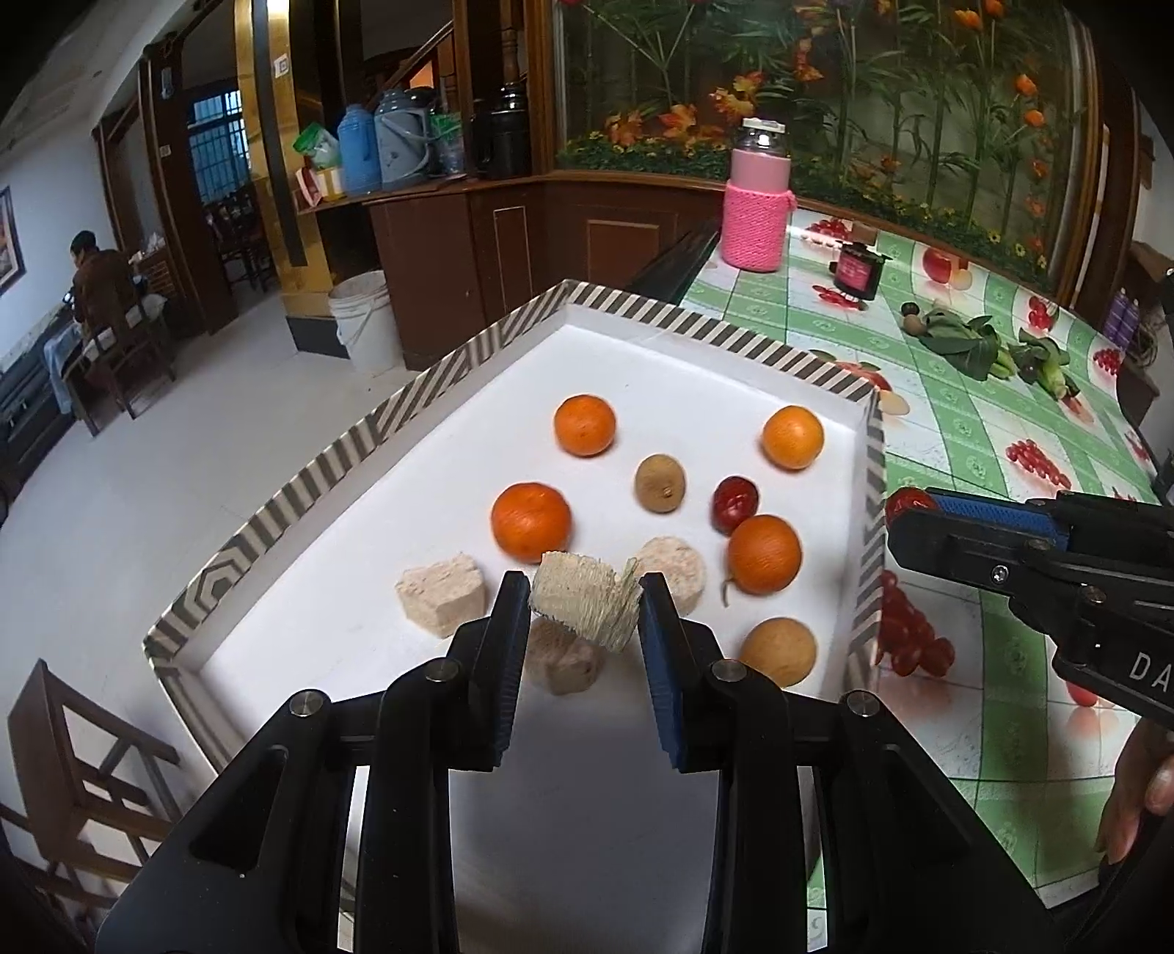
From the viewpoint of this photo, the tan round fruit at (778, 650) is 13.5 cm away.
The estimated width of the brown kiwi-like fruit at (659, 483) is 2.3 cm.
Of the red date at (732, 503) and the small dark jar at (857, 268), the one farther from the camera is the small dark jar.
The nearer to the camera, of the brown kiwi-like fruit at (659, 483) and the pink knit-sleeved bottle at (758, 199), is the brown kiwi-like fruit.
